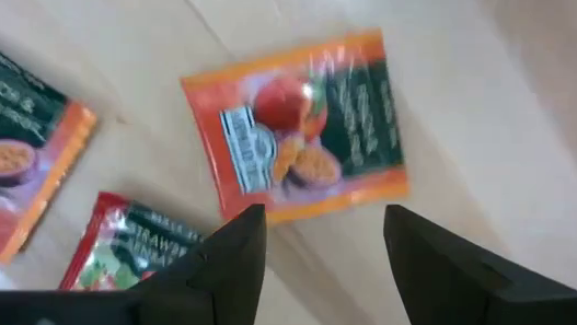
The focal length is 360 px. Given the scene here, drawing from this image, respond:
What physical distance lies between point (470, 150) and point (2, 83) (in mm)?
181

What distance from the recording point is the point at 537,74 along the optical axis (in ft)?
0.45

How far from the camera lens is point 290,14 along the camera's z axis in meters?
0.13

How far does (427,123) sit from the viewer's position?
141 millimetres

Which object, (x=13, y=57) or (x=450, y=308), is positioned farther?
(x=13, y=57)

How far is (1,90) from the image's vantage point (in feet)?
0.42

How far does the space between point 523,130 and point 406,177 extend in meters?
0.05

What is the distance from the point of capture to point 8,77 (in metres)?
0.13

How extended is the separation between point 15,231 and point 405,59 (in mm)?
168

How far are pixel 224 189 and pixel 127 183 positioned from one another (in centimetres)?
3.9

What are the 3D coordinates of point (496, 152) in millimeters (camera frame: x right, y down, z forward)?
(86, -4, 145)

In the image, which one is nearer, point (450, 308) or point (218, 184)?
point (450, 308)

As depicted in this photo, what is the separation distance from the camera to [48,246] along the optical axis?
14.8cm

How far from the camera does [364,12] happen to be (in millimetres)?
131

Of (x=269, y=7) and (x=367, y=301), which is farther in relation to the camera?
(x=367, y=301)

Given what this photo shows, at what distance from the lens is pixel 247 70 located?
0.433 ft

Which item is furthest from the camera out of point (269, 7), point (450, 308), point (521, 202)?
point (521, 202)

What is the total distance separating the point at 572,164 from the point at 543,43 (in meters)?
0.05

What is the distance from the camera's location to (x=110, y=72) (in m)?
0.13

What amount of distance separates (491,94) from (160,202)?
0.14m

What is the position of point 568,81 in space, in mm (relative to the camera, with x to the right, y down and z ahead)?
(113, -33, 139)

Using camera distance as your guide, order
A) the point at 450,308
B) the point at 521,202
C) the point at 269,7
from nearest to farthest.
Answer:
the point at 450,308 < the point at 269,7 < the point at 521,202

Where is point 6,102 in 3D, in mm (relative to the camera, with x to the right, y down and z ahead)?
(-104, -22, 130)
